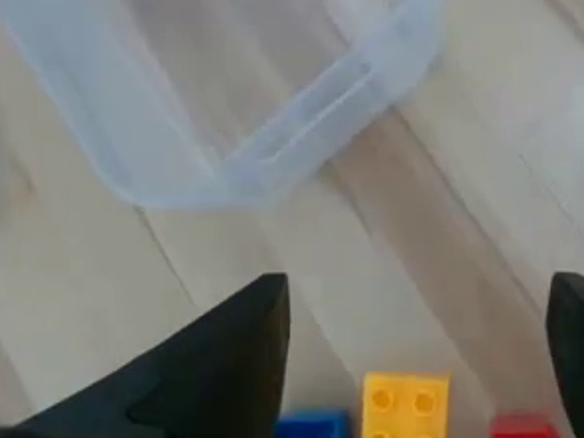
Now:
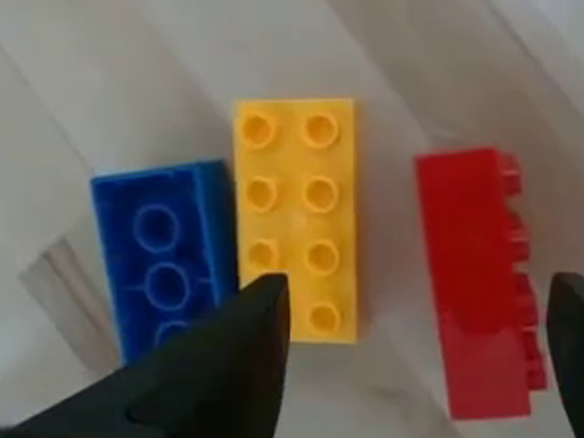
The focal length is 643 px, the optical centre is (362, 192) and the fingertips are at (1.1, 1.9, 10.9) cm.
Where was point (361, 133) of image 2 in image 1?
[450, 405]
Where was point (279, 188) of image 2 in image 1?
out of view
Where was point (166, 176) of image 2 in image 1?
[314, 423]
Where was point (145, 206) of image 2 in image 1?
out of view
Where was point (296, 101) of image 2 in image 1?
[408, 379]
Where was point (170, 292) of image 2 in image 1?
out of view
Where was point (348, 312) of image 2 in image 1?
out of view
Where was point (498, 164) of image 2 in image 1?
out of view
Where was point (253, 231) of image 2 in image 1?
out of view
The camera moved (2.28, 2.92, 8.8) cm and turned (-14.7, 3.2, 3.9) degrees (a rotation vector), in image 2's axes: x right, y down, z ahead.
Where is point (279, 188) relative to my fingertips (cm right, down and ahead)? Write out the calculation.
Match in image 1: out of view, so can't triangulate
Depth by eye ≈ 16.2 cm
Right of the camera = (x - centre x) * depth / focal length = (279 - 362) * 16.2 / 643 = -2.1 cm
Down from the camera = (y - centre y) * depth / focal length = (188 - 192) * 16.2 / 643 = -0.1 cm
Offset = (right, down, depth) - fingertips = (-2.1, -0.1, 16.2) - (1.1, 1.9, 10.9) = (-3.2, -2.0, 5.3) cm
Is that point where the fingertips would close? no
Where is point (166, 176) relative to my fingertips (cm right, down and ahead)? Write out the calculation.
Match in image 1: (314, 423)
Lens distortion: small
With the camera's turn undone = (314, 423) rotated by (14.7, -3.2, -3.9) degrees = (291, 253)
Disparity in x = 291 - 166 = 125 px
Pixels from centre = 291 - 362 = -71 px
Depth = (focal length * move right - pixels from centre * move ahead) / disparity = (643 * 2.28 - (-71) * 8.8) / 125 = (1466.04 - (-624.8)) / 125 = 2090.84 / 125 = 16.7 cm
Right of the camera = (x - centre x) * depth / focal length = (166 - 362) * 16.7 / 643 = -5.1 cm
Down from the camera = (y - centre y) * depth / focal length = (176 - 192) * 16.7 / 643 = -0.4 cm
Offset = (right, down, depth) - fingertips = (-5.1, -0.4, 16.7) - (1.1, 1.9, 10.9) = (-6.2, -2.3, 5.8) cm
Is that point where the fingertips would close? no
